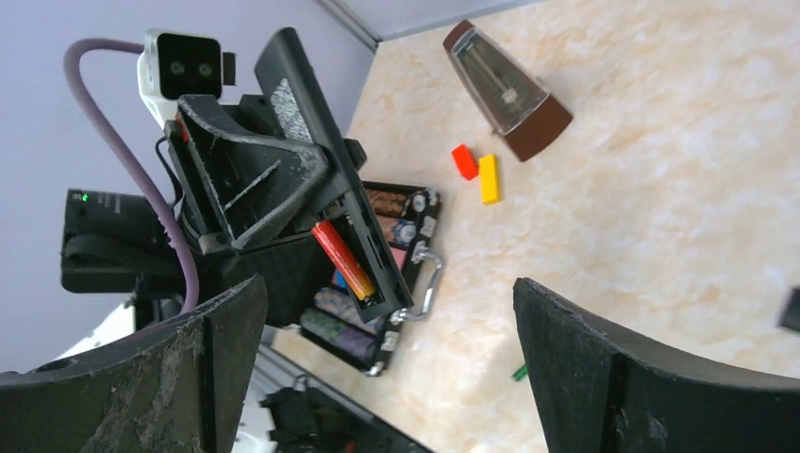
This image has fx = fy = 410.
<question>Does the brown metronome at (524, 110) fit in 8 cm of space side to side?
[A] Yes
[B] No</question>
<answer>A</answer>
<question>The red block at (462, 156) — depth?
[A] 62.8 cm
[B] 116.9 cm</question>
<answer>A</answer>
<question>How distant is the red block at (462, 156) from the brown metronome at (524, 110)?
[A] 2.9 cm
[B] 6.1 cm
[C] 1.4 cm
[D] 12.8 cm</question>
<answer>D</answer>
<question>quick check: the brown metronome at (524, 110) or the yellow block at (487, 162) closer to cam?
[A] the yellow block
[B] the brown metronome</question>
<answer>B</answer>
